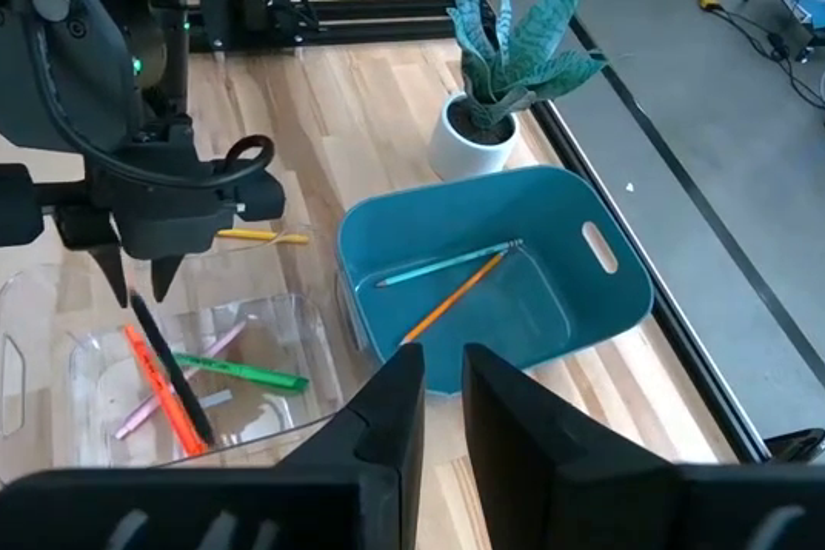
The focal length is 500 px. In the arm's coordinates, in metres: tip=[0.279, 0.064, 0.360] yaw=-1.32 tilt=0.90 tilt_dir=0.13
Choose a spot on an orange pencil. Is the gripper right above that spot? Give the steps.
Orange pencil: pixel (185, 432)
Spot straight below the gripper: (350, 518)
Offset right in the picture ≈ -0.149 m
Offset up in the picture ≈ 0.064 m
Picture right, in the arm's axes = (cos(yaw), sin(yaw)) = (cos(-1.32), sin(-1.32)) = (0.248, -0.969)
Picture up, in the arm's axes = (-sin(yaw), cos(yaw)) = (0.969, 0.248)
Move = offset right · picture right + offset up · picture up = -0.149 · (0.248, -0.969) + 0.064 · (0.969, 0.248) = (0.025, 0.160) m
Target = tip + move = (0.279, 0.064) + (0.025, 0.160) = (0.304, 0.224) m
Distance to move = √(0.025² + 0.160²) = 0.162 m
Lined up (within 0.02 m)? 0.162 ≥ 0.02, so no
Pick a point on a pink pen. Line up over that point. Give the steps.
Pink pen: pixel (148, 407)
Spot straight below the gripper: (350, 518)
Offset right in the picture ≈ -0.185 m
Offset up in the picture ≈ 0.085 m
Picture right, in the arm's axes = (cos(yaw), sin(yaw)) = (cos(-1.32), sin(-1.32)) = (0.248, -0.969)
Picture up, in the arm's axes = (-sin(yaw), cos(yaw)) = (0.969, 0.248)
Move = offset right · picture right + offset up · picture up = -0.185 · (0.248, -0.969) + 0.085 · (0.969, 0.248) = (0.036, 0.200) m
Target = tip + move = (0.279, 0.064) + (0.036, 0.200) = (0.315, 0.264) m
Distance to move = √(0.036² + 0.200²) = 0.203 m
Lined up before the move (within 0.02 m)? 0.203 ≥ 0.02, so no
